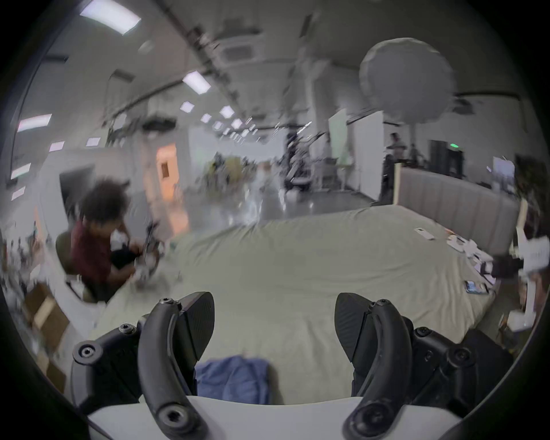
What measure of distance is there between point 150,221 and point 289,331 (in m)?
2.77

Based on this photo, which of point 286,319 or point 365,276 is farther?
point 365,276

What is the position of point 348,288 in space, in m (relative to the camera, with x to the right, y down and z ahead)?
(0.271, 0.252, 0.535)

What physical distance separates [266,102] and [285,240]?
7918 mm

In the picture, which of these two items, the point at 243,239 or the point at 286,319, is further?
the point at 243,239

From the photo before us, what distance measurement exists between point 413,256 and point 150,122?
7.81 metres

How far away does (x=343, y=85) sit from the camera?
4744 mm

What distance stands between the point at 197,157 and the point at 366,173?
663.6 cm

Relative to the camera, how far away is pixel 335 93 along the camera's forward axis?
4.84m

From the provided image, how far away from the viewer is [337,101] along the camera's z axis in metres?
4.97

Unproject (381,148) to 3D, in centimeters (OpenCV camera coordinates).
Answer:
(187.6, -128.6, 231.4)

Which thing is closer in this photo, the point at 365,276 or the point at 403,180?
the point at 365,276

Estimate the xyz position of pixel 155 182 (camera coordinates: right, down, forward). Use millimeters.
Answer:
(-5412, -1722, 5948)

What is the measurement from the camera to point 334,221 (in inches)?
46.05

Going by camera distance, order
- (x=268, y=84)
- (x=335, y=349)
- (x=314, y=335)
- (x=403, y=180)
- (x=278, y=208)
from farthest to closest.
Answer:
(x=268, y=84)
(x=278, y=208)
(x=403, y=180)
(x=314, y=335)
(x=335, y=349)

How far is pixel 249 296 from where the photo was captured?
547 millimetres

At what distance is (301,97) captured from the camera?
6.19 meters

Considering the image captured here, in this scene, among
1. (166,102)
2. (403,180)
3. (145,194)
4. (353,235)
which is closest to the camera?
(353,235)

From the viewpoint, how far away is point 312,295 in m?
0.53

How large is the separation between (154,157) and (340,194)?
25.145ft

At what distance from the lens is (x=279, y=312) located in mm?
471

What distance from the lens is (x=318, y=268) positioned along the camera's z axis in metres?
0.67

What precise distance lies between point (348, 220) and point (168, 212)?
436.9 cm
